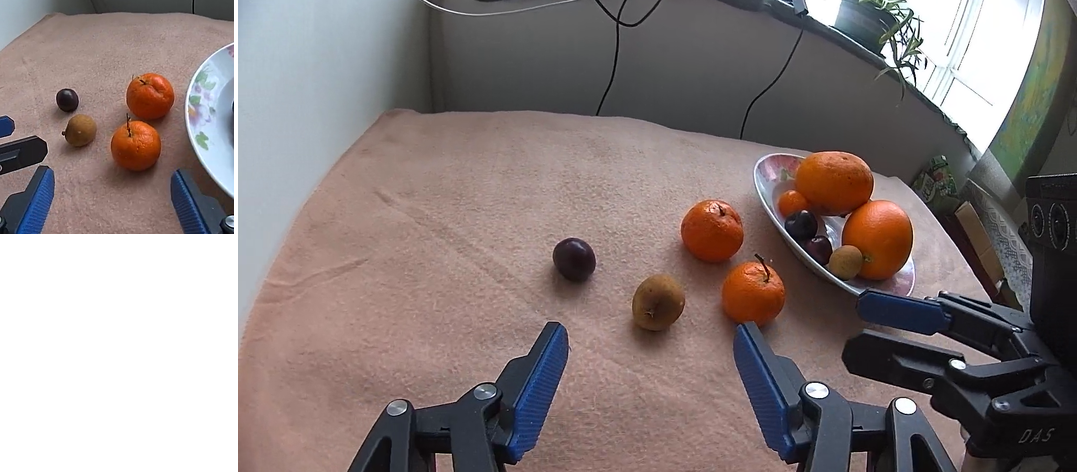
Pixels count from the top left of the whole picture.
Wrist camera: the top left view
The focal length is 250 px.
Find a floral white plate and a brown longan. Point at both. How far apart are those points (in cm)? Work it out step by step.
Floral white plate: at (205, 80), depth ≈ 19.1 cm
Brown longan: at (80, 130), depth ≈ 20.9 cm
Gap in the image plane ≈ 11.1 cm
Depth gap = 20.9 − 19.1 = 1.8 cm
Straight-line distance = √(gap in the image plane² + depth gap²) = √(11.1² + 1.8²) = 11.2 cm
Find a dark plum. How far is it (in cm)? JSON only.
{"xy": [66, 99], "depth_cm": 25.2}
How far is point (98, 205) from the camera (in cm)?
17.2
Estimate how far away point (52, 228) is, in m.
0.17
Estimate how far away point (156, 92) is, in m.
0.20
